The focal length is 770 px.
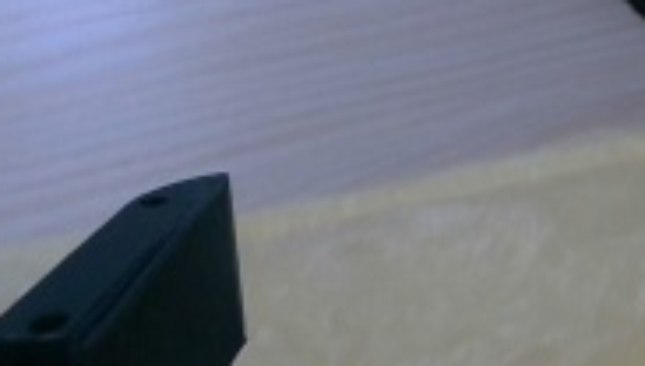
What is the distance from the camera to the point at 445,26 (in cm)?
29.3

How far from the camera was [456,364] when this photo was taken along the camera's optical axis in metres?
0.206

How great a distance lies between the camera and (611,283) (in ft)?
0.734

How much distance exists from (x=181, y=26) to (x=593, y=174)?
0.153 m

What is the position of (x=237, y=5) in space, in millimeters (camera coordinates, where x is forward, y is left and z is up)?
(291, 30, 66)

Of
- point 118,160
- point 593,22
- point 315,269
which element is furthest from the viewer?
point 593,22

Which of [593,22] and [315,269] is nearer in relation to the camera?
[315,269]

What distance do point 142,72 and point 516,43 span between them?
0.446ft

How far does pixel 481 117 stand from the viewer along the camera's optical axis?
0.264 meters

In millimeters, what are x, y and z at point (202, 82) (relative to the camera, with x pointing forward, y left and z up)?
(265, 38, 34)

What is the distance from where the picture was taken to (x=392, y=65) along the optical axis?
10.90 inches

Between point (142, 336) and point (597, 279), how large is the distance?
177mm

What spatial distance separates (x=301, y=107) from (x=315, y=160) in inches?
0.92

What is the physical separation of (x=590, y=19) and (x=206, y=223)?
0.839 feet

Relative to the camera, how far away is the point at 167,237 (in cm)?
8.6

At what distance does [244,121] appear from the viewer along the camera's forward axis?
25.5 cm

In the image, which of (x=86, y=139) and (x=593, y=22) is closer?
(x=86, y=139)

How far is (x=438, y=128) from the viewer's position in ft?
0.851

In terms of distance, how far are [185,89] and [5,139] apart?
0.054 m

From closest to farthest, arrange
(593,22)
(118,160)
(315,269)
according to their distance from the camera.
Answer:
(315,269), (118,160), (593,22)

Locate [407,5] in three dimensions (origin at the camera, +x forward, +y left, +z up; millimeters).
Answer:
(300, -34, 70)

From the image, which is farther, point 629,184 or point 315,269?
point 629,184

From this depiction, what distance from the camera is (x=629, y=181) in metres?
0.250
